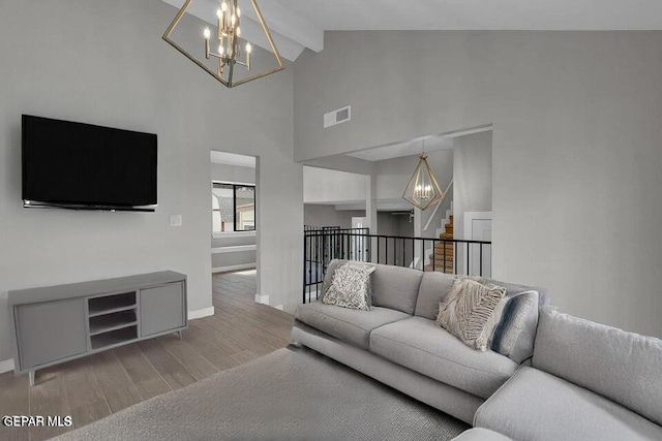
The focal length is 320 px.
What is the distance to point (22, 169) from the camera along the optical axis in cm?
280

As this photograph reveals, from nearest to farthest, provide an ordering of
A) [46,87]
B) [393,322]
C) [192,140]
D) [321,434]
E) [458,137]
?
[321,434] → [393,322] → [46,87] → [192,140] → [458,137]

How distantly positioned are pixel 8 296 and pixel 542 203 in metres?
4.63

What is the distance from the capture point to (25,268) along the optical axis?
294 cm

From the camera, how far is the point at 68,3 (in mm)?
3139

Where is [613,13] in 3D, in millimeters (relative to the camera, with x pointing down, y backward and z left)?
(-1447, -2256, -1978)

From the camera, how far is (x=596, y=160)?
2.58m

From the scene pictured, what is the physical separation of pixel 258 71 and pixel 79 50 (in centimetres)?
213

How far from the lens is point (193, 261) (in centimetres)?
407

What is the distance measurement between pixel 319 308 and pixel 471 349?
1308mm

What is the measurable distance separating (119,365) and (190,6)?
12.8 ft

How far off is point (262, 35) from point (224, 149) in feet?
5.31

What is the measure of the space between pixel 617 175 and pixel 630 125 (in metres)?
0.38

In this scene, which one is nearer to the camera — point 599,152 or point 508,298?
point 508,298

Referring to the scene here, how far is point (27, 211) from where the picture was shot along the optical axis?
9.64 feet

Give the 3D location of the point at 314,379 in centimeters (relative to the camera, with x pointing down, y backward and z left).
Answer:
(123, -249, 12)

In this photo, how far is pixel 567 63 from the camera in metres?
2.69

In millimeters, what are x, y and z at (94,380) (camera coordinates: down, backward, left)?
(1288, -2592, 1899)

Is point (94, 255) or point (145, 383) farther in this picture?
point (94, 255)

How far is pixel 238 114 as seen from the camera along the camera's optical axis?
4441mm

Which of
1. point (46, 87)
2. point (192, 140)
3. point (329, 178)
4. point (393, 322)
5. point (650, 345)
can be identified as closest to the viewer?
point (650, 345)

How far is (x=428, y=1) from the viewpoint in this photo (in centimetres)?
298

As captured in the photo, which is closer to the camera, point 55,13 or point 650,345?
point 650,345
